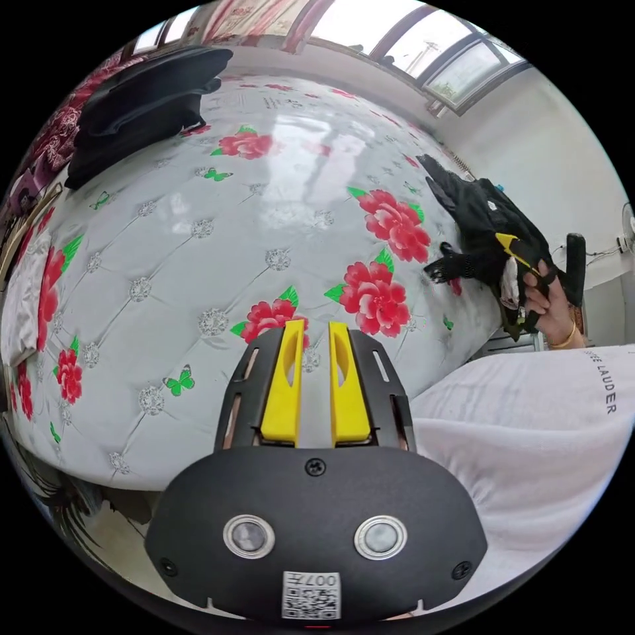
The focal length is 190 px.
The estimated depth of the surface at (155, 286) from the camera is 8 inches.
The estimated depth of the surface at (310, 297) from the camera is 11 inches.
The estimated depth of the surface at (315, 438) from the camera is 9 inches.
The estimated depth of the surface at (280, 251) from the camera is 11 inches.
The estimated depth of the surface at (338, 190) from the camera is 15 inches.
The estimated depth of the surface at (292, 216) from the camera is 12 inches.
